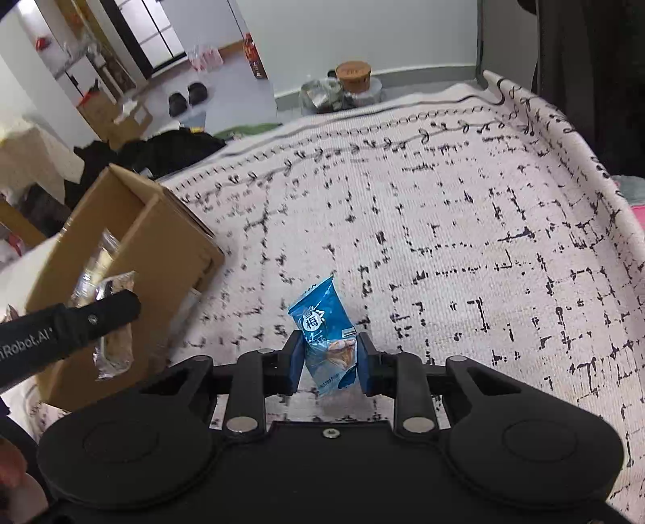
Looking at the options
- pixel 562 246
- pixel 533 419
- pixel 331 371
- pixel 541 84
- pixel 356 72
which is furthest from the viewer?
pixel 356 72

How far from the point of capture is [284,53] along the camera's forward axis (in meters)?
0.984

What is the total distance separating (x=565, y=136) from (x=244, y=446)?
290 mm

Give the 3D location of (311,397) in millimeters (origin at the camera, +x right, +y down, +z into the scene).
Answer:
(-14, 89, 189)

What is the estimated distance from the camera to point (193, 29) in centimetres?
156.2

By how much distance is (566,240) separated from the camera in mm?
181

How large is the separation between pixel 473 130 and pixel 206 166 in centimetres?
30.8

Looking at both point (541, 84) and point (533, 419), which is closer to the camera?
point (533, 419)

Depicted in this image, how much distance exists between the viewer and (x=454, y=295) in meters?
0.190

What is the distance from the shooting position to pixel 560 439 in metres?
0.040

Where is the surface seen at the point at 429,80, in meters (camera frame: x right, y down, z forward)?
(0.426, -0.807, 1.086)

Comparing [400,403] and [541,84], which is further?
[541,84]

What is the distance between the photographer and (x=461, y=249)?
0.205 m

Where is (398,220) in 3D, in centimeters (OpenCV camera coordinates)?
(5.1, -3.4, 22.6)

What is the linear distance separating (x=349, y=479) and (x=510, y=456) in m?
0.031

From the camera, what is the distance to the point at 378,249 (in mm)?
223

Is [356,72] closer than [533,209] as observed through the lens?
No

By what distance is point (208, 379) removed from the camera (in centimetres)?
8.1

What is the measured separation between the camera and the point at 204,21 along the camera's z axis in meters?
1.533

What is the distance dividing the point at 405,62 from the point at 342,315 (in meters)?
1.288

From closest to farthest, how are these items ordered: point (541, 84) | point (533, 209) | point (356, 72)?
1. point (533, 209)
2. point (541, 84)
3. point (356, 72)

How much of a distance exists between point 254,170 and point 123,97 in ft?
9.761

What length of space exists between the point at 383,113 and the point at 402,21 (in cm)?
99.0
